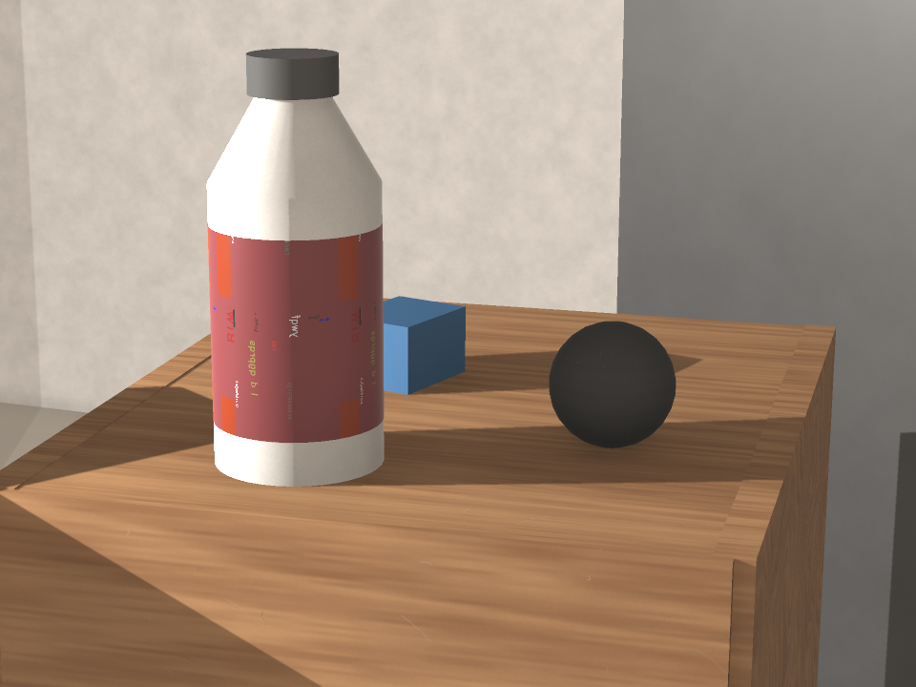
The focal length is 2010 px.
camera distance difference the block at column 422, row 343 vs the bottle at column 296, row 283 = 12 cm
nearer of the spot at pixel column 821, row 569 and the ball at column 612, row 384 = the ball at column 612, row 384
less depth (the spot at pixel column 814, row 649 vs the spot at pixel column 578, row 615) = the spot at pixel column 578, row 615
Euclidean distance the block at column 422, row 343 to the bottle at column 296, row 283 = 13 cm
